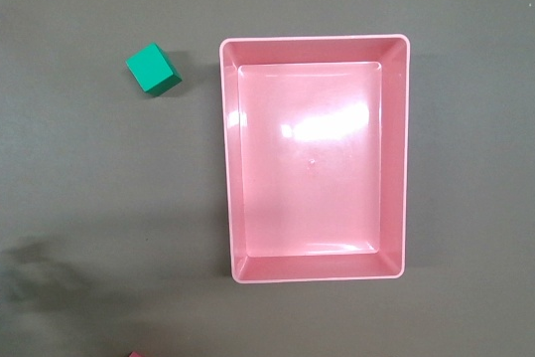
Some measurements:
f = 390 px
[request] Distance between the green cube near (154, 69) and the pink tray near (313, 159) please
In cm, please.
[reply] 26.2 centimetres.
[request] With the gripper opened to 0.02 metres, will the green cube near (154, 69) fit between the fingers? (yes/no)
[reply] No.
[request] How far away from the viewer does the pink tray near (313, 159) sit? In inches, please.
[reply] 23.7 inches.
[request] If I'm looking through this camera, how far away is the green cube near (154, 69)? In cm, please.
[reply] 52.9 centimetres.
